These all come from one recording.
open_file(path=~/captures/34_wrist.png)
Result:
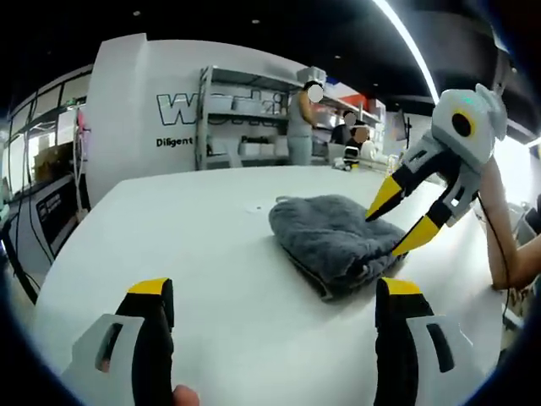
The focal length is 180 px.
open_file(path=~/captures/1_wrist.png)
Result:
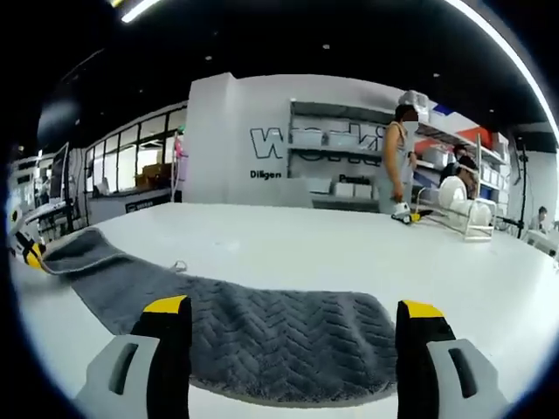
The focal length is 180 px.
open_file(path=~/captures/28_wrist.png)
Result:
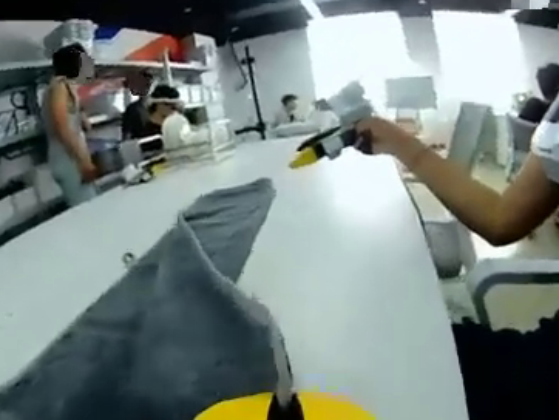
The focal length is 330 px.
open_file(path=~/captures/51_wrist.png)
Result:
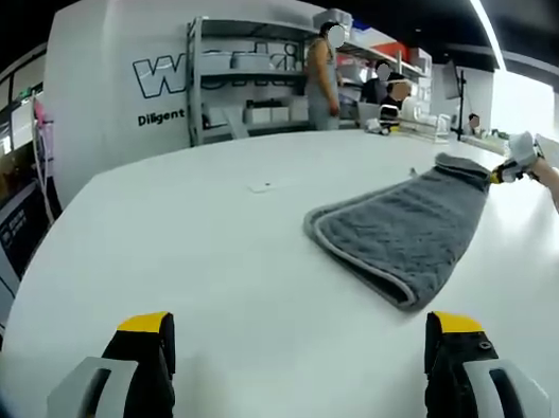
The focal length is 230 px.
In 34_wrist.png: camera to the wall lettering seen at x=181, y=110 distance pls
approx. 2.00 metres
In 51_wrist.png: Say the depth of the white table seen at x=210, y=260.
approx. 0.22 metres
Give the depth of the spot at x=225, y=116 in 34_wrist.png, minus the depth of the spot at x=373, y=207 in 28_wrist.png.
1.85 metres
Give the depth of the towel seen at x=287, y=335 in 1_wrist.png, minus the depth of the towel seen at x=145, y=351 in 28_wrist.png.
-0.06 metres
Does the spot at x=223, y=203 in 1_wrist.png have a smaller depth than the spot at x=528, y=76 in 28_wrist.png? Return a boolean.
true
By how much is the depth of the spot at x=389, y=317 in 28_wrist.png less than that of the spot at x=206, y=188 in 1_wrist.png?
2.34 metres
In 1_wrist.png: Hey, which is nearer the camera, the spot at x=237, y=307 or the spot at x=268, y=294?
the spot at x=237, y=307
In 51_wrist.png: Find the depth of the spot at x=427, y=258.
approx. 0.18 metres
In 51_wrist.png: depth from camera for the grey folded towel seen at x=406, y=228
approx. 0.23 metres
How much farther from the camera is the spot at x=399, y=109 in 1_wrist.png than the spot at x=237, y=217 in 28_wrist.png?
0.90 metres
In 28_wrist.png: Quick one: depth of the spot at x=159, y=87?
approx. 2.28 metres
